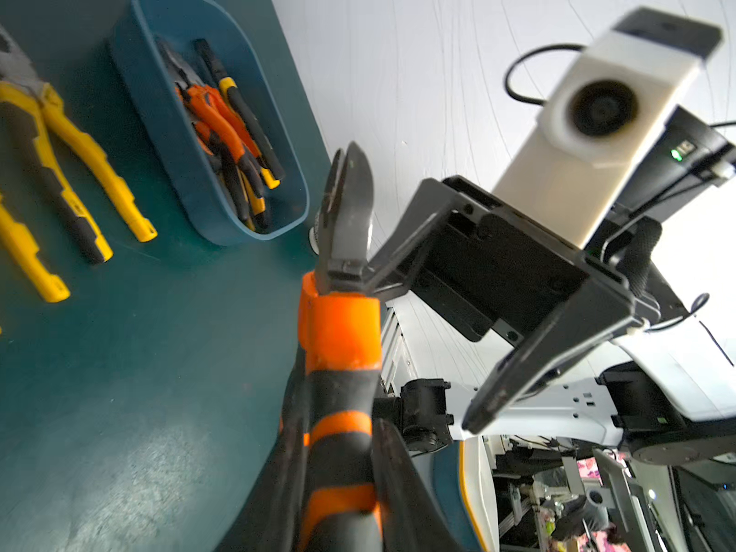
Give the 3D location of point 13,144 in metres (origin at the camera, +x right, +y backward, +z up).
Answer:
(-0.241, -0.185, 0.084)

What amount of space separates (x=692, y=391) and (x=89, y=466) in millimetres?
522

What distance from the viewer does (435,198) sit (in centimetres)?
16.6

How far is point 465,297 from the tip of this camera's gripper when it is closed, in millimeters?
114

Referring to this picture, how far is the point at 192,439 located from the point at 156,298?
118 mm

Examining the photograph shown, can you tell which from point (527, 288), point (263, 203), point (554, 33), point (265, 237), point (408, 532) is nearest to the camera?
point (408, 532)

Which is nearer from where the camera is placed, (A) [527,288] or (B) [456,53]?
(A) [527,288]

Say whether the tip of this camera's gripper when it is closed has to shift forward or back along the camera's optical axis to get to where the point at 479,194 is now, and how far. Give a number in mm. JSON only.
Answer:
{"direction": "forward", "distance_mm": 79}

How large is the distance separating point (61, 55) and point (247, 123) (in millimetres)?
164

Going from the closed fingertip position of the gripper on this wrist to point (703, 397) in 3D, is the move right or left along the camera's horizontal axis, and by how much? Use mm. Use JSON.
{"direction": "right", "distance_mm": 336}

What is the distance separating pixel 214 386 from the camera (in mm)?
289

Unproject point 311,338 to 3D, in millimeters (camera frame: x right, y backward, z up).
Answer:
(-15, -80, -15)

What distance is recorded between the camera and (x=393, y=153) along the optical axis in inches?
26.06

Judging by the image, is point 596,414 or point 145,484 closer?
point 145,484

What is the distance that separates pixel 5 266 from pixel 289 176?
0.930ft

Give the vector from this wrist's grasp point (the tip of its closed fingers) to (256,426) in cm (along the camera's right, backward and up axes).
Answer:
(-11.0, -22.9, -10.2)

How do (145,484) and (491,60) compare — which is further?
(491,60)

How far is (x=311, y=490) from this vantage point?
0.220 feet

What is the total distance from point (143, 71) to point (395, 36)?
50.0cm

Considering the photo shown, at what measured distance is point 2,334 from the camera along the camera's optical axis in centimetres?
16.6

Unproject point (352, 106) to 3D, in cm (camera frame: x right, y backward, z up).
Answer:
(-3.5, -65.0, 33.9)

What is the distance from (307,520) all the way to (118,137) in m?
0.33

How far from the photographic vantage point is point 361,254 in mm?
94

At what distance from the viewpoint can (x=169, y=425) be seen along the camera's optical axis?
24.4cm

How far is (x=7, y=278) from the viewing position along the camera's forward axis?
171mm

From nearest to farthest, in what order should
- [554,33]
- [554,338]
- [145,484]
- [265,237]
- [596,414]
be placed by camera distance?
[554,338]
[145,484]
[265,237]
[596,414]
[554,33]

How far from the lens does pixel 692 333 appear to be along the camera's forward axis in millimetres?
291
